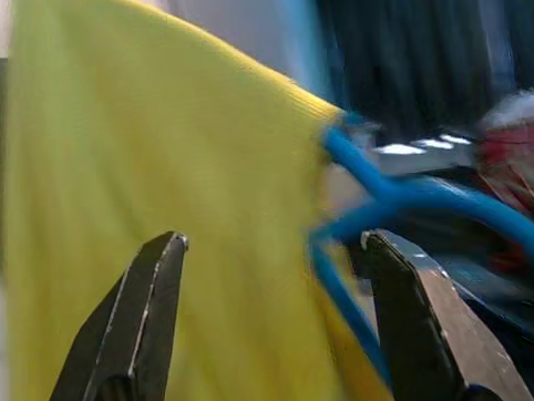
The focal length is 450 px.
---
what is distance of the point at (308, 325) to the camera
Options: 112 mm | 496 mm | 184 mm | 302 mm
112 mm
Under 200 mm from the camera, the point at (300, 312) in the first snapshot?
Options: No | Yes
Yes
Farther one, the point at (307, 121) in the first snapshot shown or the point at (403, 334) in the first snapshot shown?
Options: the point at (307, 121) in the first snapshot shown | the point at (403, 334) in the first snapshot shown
the point at (307, 121) in the first snapshot shown
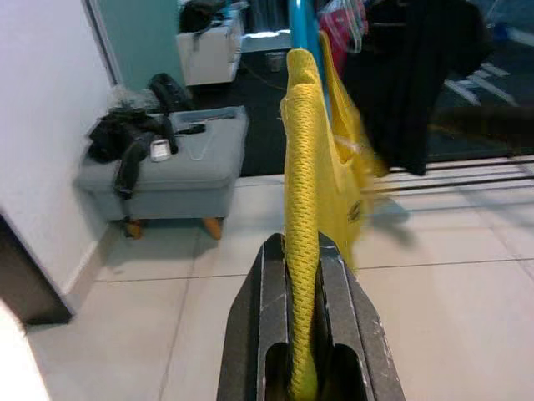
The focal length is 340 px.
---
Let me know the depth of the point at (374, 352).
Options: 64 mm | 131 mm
64 mm
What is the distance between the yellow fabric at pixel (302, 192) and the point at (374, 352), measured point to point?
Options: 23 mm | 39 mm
39 mm
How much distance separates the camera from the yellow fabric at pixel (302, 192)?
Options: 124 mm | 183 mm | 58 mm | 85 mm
85 mm
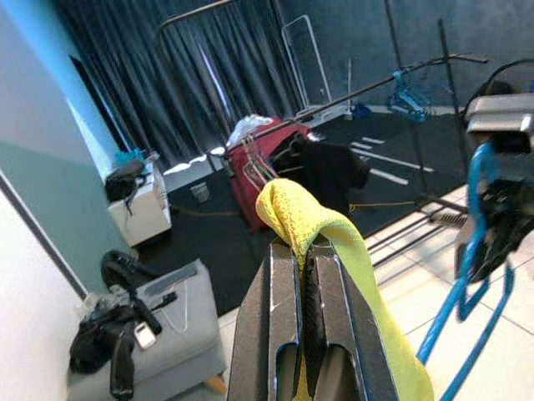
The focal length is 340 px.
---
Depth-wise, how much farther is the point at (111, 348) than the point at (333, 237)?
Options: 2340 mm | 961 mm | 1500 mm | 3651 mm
961 mm
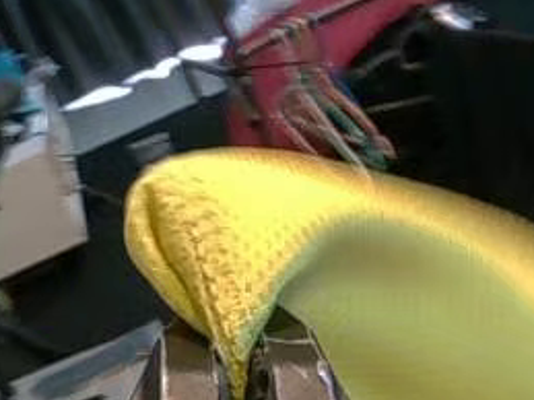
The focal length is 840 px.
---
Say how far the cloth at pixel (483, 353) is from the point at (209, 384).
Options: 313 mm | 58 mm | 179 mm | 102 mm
58 mm
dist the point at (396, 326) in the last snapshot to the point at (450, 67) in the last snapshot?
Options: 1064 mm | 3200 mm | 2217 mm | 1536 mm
1064 mm
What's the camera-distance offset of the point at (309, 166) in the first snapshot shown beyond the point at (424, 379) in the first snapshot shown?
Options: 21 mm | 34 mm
34 mm
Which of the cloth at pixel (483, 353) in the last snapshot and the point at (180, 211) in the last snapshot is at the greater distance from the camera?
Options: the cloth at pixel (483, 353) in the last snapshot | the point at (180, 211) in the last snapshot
the cloth at pixel (483, 353) in the last snapshot
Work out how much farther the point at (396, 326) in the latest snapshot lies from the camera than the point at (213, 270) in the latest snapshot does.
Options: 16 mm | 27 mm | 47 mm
27 mm
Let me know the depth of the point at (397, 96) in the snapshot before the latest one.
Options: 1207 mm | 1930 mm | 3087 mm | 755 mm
1207 mm
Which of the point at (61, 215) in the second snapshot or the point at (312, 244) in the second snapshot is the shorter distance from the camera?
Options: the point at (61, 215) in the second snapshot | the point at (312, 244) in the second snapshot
the point at (312, 244) in the second snapshot
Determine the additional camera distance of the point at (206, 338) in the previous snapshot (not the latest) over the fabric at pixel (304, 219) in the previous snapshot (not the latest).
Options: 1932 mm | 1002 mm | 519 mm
1002 mm
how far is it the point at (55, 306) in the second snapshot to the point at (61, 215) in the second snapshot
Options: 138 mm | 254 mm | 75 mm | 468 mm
254 mm
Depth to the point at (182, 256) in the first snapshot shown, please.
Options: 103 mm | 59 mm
103 mm
